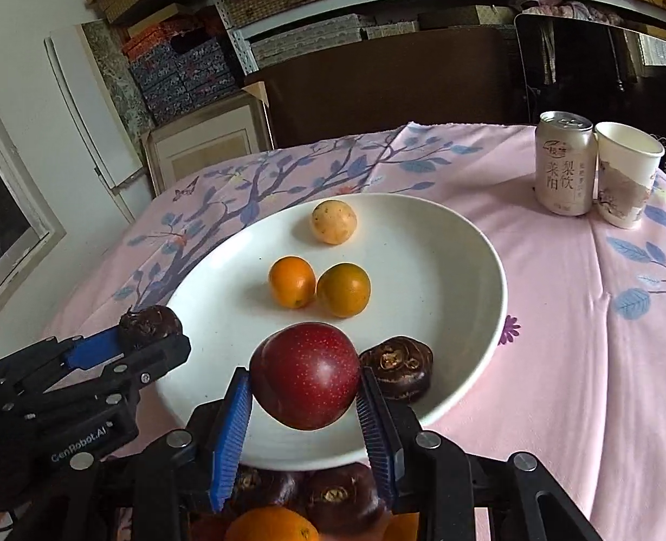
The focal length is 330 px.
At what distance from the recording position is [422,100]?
935 millimetres

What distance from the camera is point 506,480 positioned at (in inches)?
2.42

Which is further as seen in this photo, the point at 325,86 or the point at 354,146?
the point at 325,86

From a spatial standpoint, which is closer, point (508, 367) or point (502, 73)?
point (508, 367)

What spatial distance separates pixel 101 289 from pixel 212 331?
25.6 cm

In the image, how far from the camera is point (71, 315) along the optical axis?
354 millimetres

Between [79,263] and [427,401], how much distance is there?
1.409 metres

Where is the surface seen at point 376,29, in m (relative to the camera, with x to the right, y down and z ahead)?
(0.160, -0.790, 0.879)

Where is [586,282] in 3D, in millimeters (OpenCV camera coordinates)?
(195, 5, 203)

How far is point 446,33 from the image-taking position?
77.6cm

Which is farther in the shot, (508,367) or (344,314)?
(344,314)

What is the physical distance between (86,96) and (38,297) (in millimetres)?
860

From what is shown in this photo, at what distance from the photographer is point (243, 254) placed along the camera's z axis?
317 mm

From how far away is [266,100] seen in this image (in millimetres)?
1054

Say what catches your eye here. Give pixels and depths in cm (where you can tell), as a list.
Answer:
- dark red plum (306, 374): 10.4 cm
- paper cup (626, 181)
- pink patterned tablecloth (601, 335)
- drink can (564, 162): 23.2 cm

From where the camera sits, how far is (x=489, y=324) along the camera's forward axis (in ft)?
0.562

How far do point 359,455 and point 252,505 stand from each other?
0.214ft

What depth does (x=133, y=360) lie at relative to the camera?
0.455 ft
